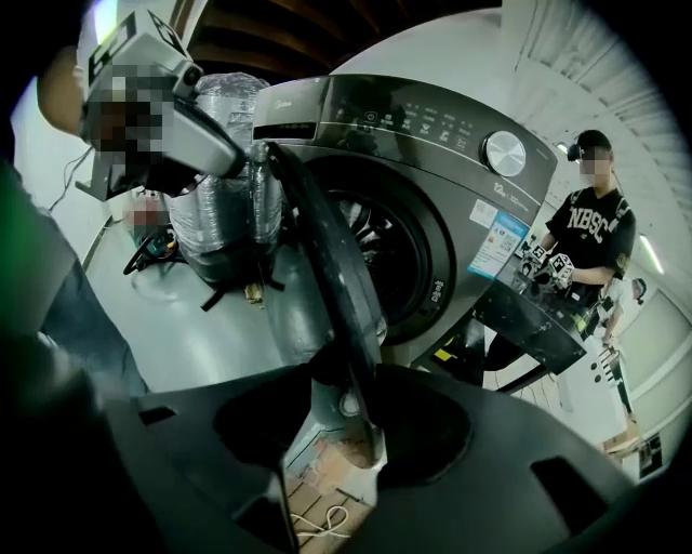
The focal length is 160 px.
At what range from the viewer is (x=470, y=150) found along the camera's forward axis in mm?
152

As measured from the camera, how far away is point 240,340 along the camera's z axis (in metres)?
0.660

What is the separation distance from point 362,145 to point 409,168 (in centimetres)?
7.9

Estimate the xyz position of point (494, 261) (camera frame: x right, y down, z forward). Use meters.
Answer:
(0.247, -0.035, 0.218)

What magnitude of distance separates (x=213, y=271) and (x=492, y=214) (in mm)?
1076

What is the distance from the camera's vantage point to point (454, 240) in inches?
9.04

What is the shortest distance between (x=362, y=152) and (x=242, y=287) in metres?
0.921

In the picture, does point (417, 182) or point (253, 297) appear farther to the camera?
point (253, 297)

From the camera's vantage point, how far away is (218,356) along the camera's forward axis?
1.948 feet

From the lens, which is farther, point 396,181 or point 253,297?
point 253,297

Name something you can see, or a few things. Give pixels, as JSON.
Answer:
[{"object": "black table", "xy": [551, 315]}, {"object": "person", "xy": [589, 239]}]

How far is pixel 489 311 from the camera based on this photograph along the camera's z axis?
386 mm

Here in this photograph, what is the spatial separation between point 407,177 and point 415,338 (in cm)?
36.3

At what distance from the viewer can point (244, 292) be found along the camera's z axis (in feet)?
2.714

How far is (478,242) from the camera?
0.700ft

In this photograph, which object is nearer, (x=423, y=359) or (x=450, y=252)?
(x=450, y=252)

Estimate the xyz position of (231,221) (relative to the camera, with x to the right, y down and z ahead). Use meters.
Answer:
(-0.578, -0.306, 0.692)

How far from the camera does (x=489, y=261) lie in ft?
0.724
